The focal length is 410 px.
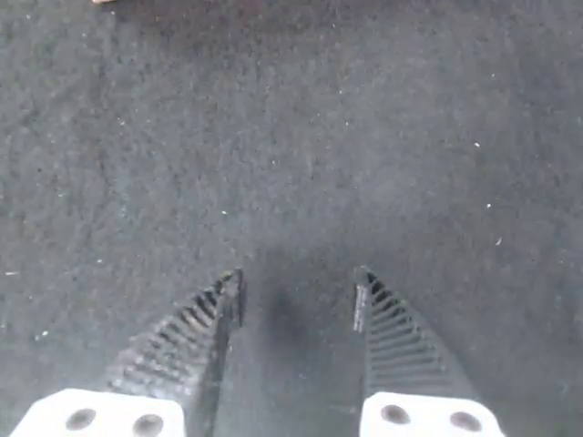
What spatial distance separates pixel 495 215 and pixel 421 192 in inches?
1.07

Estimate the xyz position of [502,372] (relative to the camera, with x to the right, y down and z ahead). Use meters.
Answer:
(0.075, 0.055, 0.144)

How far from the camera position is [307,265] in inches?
5.85

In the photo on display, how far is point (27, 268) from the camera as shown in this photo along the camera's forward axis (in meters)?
0.149

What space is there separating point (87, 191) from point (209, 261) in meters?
0.051

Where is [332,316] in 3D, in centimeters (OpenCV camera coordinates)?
(1.7, 3.6, 14.6)

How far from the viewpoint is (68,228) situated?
15.0 cm

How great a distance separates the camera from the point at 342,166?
15.1 centimetres

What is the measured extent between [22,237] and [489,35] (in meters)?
0.184

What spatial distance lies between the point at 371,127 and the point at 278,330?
0.264ft

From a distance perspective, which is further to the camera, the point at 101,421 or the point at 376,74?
the point at 376,74

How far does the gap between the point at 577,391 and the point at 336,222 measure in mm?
102

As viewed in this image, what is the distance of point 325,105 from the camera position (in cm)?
15.2

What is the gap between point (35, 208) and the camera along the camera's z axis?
0.493 feet

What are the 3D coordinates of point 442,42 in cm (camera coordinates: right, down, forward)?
(5.7, -6.3, 15.2)

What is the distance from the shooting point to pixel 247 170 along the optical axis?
15.1cm

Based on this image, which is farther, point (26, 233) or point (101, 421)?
point (26, 233)

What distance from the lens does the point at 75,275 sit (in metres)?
0.149

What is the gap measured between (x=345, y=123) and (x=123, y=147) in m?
0.082

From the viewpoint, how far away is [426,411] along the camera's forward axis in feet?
0.249
